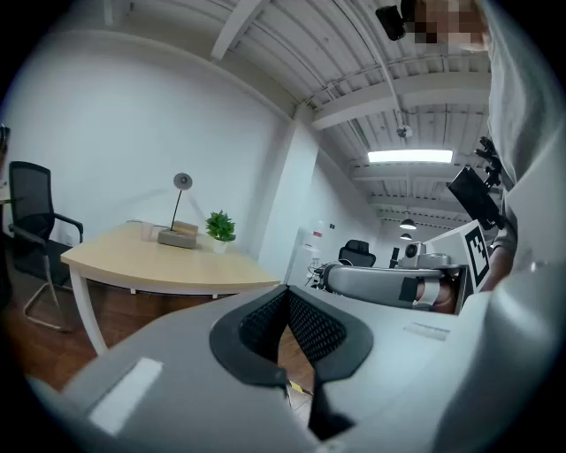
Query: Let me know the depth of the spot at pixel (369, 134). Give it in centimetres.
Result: 185.7
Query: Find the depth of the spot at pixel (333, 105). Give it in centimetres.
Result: 142.2
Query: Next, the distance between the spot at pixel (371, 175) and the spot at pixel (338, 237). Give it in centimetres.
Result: 169.1
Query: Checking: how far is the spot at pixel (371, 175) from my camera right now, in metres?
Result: 2.707
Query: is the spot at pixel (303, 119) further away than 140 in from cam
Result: No.
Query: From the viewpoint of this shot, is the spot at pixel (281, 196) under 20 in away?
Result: No.
